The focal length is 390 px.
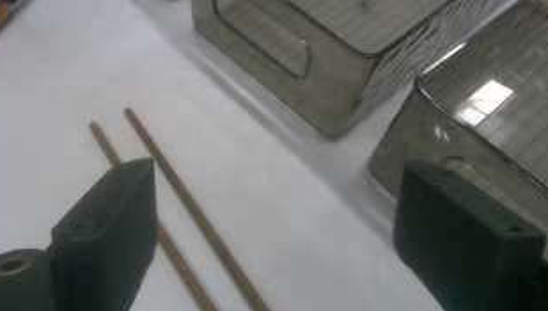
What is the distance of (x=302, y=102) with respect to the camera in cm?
25.2

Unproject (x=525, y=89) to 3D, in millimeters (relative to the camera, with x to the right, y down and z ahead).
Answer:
(187, -49, 303)

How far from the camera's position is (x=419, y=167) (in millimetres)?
95

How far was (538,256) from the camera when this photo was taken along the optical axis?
7.0cm

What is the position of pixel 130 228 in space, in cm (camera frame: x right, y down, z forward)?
(-3.0, 1.5, 7.8)

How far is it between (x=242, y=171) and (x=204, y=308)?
0.083 metres

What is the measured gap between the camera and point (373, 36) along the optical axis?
315 mm

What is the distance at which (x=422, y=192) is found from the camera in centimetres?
9.1

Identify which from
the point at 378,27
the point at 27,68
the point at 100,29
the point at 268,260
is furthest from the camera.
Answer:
the point at 378,27

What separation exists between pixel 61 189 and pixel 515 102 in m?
0.316

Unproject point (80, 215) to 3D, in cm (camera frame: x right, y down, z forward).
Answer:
(-3.6, 1.1, 6.9)

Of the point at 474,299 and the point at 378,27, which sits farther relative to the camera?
the point at 378,27

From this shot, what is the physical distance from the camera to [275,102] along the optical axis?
0.891 ft

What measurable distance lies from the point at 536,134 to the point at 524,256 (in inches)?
9.98

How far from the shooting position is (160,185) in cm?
22.9

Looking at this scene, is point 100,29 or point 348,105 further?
point 100,29

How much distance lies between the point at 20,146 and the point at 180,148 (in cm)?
10.1

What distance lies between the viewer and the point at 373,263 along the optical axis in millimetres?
219

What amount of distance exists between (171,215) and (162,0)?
7.60 inches

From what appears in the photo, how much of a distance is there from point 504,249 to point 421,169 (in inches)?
1.10

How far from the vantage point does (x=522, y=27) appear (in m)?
0.299

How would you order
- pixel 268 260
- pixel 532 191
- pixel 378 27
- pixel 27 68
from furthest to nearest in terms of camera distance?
pixel 378 27 → pixel 27 68 → pixel 268 260 → pixel 532 191

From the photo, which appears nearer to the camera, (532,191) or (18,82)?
(532,191)
